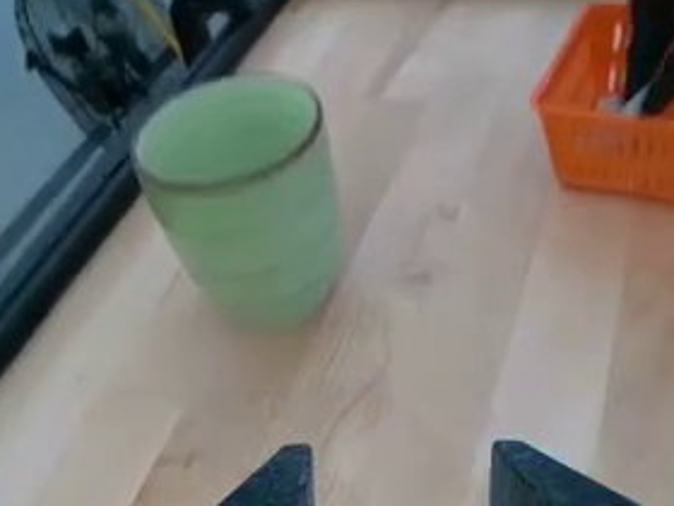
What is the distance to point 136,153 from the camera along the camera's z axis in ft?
1.131

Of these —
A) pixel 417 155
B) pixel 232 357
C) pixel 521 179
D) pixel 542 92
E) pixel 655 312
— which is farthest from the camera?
pixel 417 155

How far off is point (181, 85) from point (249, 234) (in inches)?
10.67

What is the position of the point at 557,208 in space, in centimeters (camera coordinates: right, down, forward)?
(11.9, -2.3, 42.9)

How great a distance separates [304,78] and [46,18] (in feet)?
4.552

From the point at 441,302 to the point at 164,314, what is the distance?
5.86 inches

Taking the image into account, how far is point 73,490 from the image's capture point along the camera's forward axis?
34.5cm

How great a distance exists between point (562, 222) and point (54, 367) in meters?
0.280

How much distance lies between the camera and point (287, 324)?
15.51 inches

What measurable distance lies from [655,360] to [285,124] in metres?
0.199

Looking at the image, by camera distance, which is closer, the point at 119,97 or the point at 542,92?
the point at 542,92

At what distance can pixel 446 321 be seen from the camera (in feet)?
1.254

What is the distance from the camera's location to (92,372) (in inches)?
15.67

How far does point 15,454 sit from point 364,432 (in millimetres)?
171

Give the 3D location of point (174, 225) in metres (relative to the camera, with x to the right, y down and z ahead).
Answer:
(-0.072, -0.011, 0.345)

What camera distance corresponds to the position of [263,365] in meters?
0.382

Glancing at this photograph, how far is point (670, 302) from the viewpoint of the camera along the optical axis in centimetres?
36.7

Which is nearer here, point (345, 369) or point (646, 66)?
point (345, 369)

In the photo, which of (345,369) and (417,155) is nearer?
(345,369)

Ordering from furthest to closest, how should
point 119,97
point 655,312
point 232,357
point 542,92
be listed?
point 119,97, point 542,92, point 232,357, point 655,312

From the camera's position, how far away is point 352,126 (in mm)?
522

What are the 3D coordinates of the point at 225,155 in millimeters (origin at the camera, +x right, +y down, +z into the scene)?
(-54, -46, 382)

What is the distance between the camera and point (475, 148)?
48.1 centimetres
